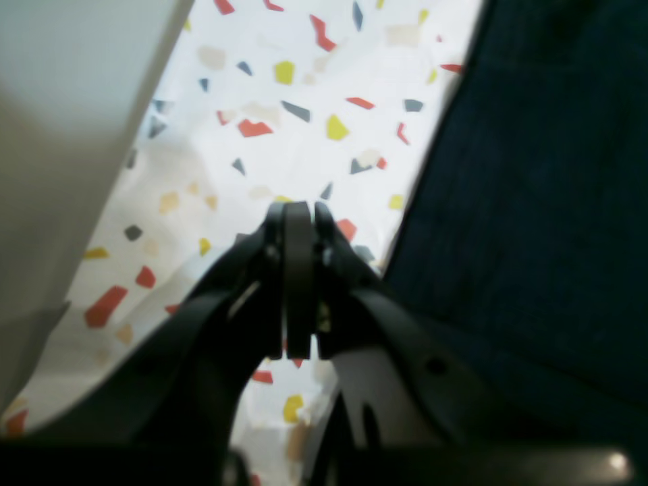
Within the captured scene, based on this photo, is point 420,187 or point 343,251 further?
point 420,187

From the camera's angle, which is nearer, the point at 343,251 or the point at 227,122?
the point at 343,251

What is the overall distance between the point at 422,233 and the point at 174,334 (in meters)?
0.139

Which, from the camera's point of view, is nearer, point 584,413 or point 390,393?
point 390,393

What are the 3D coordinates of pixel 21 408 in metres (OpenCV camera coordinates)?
(-0.121, 0.066, 0.135)

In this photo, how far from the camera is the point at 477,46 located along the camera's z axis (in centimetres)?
19.3

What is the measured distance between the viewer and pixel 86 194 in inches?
6.53

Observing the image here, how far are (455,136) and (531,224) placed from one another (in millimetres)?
57

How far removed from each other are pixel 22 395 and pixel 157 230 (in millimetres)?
85

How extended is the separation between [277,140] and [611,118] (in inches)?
6.72

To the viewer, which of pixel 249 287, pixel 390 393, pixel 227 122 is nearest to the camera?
pixel 390 393

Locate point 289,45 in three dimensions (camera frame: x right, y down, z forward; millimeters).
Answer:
(-17, -97, 180)

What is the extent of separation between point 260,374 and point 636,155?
0.216 meters

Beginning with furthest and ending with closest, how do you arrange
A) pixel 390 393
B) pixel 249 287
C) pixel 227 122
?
pixel 227 122, pixel 249 287, pixel 390 393

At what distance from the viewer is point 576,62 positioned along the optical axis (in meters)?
0.199

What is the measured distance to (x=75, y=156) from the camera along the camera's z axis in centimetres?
16.6

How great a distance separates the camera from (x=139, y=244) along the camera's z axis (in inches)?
6.21

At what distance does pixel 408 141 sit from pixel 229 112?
0.289 ft

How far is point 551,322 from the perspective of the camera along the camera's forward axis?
185mm

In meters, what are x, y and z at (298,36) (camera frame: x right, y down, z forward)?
(-0.013, -0.102, 0.181)

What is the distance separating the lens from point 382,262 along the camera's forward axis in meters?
0.178

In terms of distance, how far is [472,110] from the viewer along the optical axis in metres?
0.190

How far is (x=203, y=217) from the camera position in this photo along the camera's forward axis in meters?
0.167
